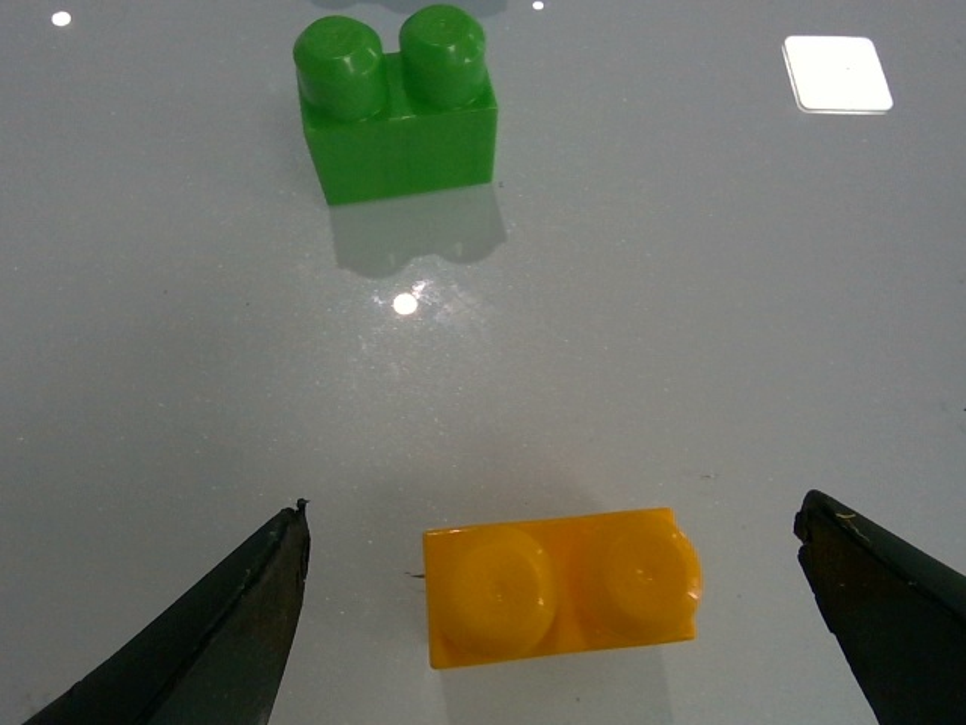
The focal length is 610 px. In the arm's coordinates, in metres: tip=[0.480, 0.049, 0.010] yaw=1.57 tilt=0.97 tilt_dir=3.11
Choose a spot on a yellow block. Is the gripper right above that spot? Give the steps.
Yellow block: at (562, 586)
Where the gripper would land: (514, 532)
Gap right in the picture ≈ 0.011 m
Gap up in the picture ≈ -0.010 m
Picture right, in the arm's axes = (cos(yaw), sin(yaw)) = (cos(1.57), sin(1.57)) = (0.001, 1.000)
Picture up, in the arm's axes = (-sin(yaw), cos(yaw)) = (-1.000, 0.001)
Move = gap right × picture right + gap up × picture up = 0.011 × (0.001, 1.000) + (-0.010) × (-1.000, 0.001) = (0.010, 0.011) m
Goal = tip + move = (0.480, 0.049) + (0.010, 0.011) = (0.490, 0.060) m
Length of the move = √(0.010² + 0.011²) = 0.015 m
Lined up (within 0.02 m)? 0.015 < 0.02, so yes
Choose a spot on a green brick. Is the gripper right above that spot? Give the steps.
Green brick: at (397, 106)
Where the gripper would land: (514, 532)
Gap right in the picture ≈ -0.036 m
Gap up in the picture ≈ 0.135 m
Picture right, in the arm's axes = (cos(yaw), sin(yaw)) = (cos(1.57), sin(1.57)) = (0.001, 1.000)
Picture up, in the arm's axes = (-sin(yaw), cos(yaw)) = (-1.000, 0.001)
Move = gap right × picture right + gap up × picture up = -0.036 × (0.001, 1.000) + 0.135 × (-1.000, 0.001) = (-0.135, -0.036) m
Goal = tip + move = (0.480, 0.049) + (-0.135, -0.036) = (0.345, 0.013) m
Length of the move = √((-0.135)² + (-0.036)²) = 0.140 m
Lined up (within 0.02 m)? 0.140 ≥ 0.02, so no
